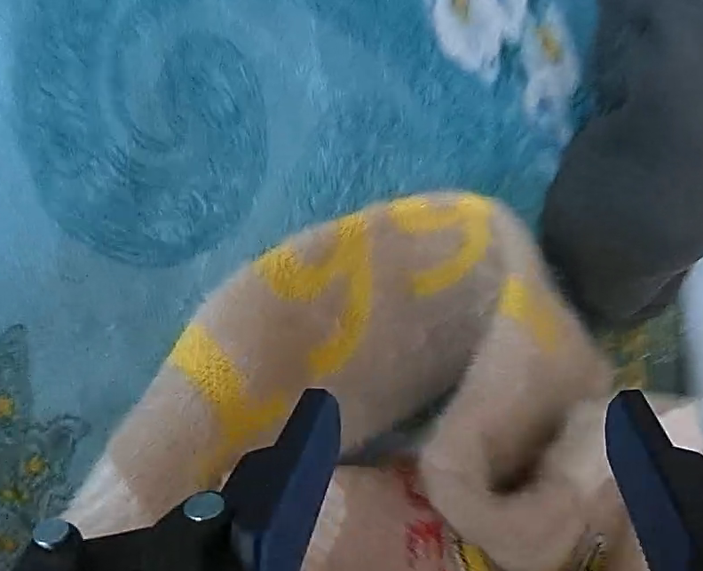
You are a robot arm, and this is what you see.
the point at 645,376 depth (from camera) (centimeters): 46.6
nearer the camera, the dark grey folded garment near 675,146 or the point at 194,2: point at 194,2
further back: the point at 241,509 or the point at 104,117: point at 104,117
